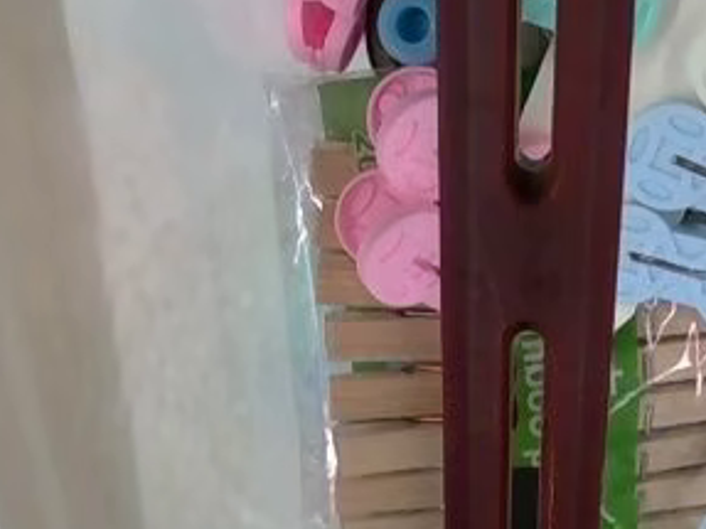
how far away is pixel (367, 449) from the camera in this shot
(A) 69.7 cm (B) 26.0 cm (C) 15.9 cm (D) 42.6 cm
B
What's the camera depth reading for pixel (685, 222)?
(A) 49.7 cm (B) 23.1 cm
B
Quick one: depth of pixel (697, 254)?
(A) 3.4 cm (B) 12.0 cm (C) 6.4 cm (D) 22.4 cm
D
